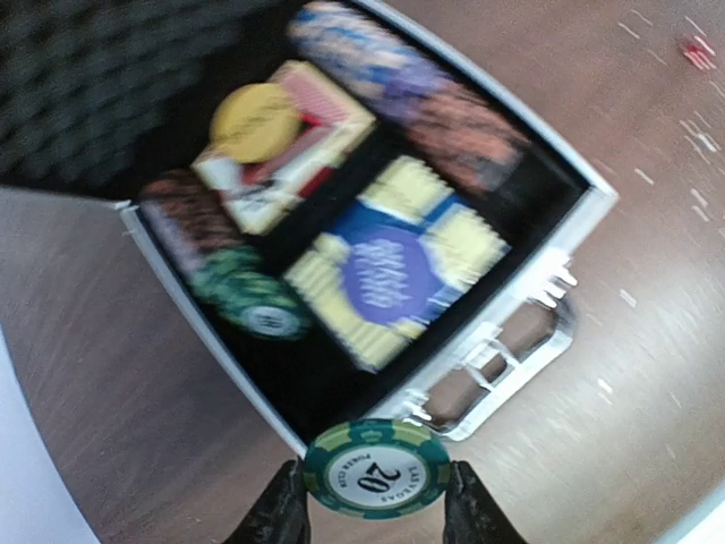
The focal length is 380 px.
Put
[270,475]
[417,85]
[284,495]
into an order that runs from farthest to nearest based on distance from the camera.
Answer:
[270,475]
[417,85]
[284,495]

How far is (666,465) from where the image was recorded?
0.17m

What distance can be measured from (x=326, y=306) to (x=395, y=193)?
0.218ft

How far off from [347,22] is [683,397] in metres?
0.29

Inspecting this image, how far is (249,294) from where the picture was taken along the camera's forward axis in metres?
0.19

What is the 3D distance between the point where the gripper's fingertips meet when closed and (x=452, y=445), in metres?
0.12

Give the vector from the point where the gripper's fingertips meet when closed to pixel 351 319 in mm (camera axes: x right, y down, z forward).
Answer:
(-11, -35, 94)

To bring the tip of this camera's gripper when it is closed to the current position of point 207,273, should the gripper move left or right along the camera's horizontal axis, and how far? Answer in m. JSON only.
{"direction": "left", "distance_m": 0.088}

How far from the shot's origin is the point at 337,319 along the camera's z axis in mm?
189

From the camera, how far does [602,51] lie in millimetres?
184

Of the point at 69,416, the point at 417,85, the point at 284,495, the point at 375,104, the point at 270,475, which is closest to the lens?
the point at 284,495

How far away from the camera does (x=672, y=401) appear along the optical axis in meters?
0.17

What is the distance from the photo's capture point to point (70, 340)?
0.901ft

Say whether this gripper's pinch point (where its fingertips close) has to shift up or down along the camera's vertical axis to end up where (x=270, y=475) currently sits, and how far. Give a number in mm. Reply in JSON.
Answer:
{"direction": "down", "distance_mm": 73}

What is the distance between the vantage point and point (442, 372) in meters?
0.17

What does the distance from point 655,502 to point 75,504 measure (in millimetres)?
521

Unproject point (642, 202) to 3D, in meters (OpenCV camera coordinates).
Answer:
(0.155, -0.046, 0.178)

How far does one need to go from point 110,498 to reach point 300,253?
0.31m

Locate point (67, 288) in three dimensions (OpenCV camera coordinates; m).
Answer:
(-0.284, 0.005, 0.278)

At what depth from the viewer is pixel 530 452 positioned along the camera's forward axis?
0.617 feet

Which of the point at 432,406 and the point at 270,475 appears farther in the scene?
the point at 270,475

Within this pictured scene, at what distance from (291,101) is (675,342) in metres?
0.26

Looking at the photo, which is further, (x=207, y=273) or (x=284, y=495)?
(x=207, y=273)

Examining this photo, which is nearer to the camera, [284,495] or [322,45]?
[284,495]

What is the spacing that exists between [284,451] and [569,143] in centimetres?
25.3

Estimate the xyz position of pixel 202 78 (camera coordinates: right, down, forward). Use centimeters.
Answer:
(-10.5, -12.5, 19.6)

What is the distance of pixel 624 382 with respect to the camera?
17.8 centimetres
